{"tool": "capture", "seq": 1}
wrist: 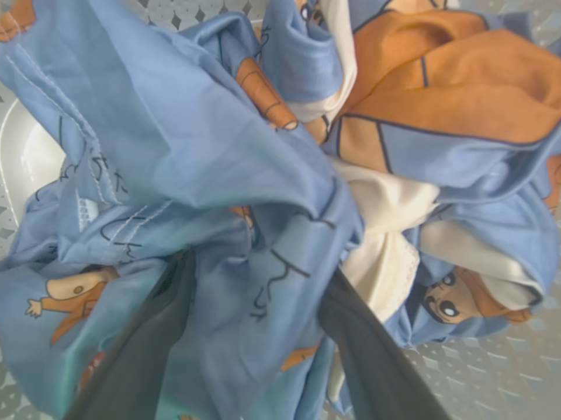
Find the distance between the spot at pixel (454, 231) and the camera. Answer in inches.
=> Estimated at 5.2 inches.
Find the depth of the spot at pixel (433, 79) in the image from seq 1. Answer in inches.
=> Roughly 4.3 inches from the viewpoint.
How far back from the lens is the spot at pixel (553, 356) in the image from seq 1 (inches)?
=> Approximately 6.1 inches.
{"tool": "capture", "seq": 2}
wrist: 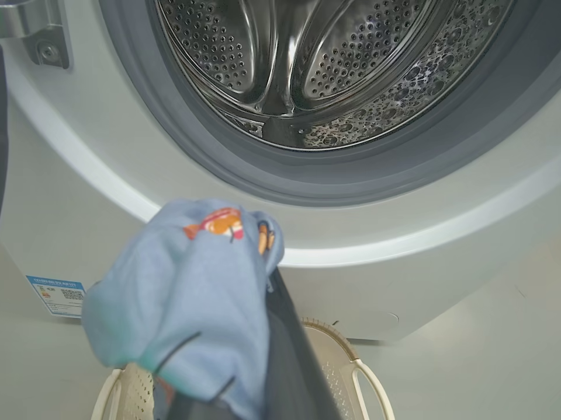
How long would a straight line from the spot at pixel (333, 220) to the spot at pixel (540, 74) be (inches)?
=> 7.3 inches or so.
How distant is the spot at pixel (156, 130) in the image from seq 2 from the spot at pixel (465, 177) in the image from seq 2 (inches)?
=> Looks like 10.5 inches.
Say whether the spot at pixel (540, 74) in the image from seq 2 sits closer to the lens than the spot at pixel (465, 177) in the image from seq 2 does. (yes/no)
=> Yes.
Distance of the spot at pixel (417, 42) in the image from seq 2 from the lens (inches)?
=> It's roughly 17.0 inches from the lens.
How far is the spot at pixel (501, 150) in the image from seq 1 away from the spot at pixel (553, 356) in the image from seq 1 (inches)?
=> Straight line: 4.7 inches.
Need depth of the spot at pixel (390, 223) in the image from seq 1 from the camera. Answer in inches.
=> About 4.8 inches.
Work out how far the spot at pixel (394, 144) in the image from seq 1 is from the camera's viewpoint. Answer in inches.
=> 4.5 inches from the camera.
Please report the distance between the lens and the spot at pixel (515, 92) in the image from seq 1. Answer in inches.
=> It's 4.2 inches away.
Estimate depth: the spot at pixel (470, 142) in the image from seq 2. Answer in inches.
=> Roughly 9.8 inches.
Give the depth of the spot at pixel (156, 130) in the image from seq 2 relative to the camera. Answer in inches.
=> It's about 7.6 inches away.
